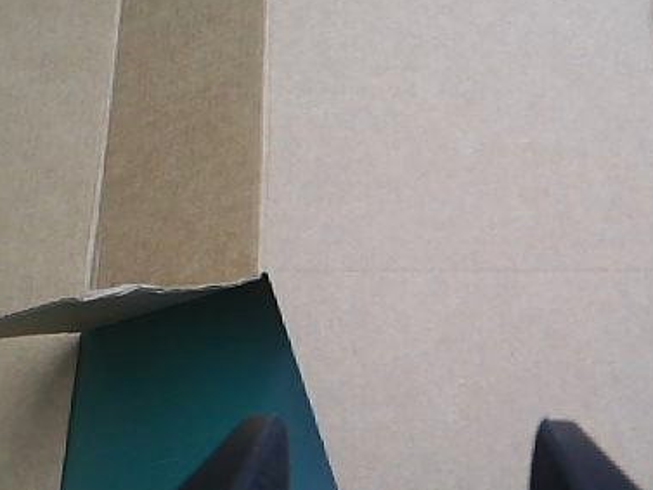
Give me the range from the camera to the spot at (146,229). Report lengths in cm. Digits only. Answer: 39.9
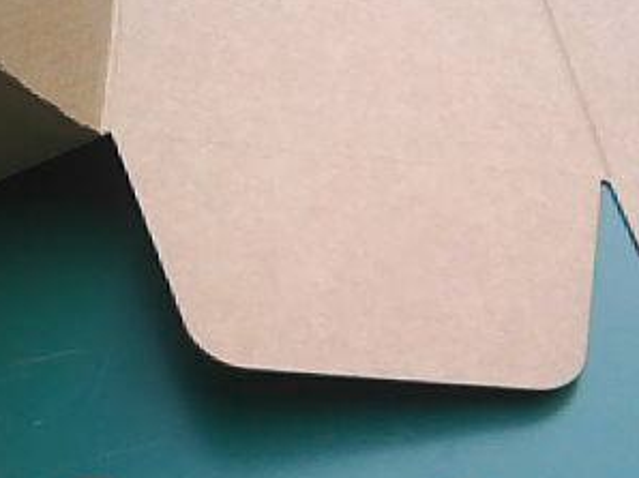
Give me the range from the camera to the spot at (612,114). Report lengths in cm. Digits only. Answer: 42.5
